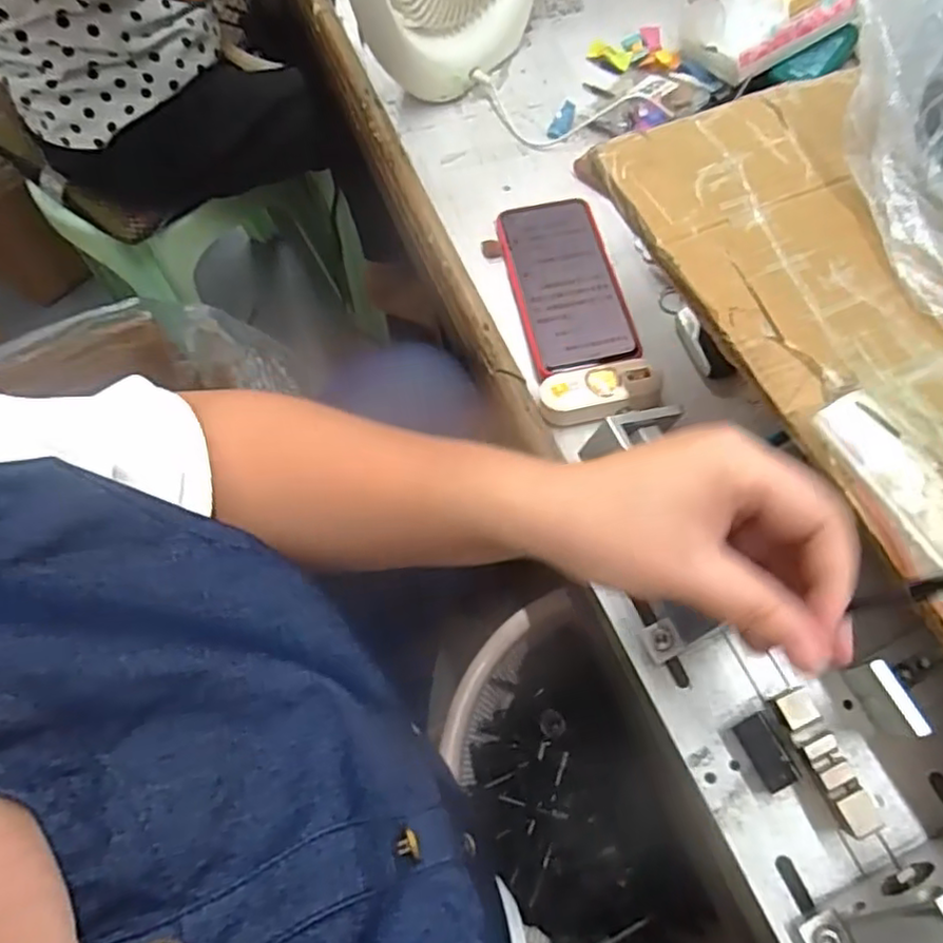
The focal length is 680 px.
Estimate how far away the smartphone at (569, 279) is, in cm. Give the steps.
Opposite edges: (543, 204), (589, 367)
Actual size parallel to the image plane ≈ 12.9 cm
Size in pixels = √((589 - 543)² + (367 - 204)²) = 169 px
Distance from the camera = focal length × actual size / size in pixels = 680 × 12.9 / 169 = 51.9 cm
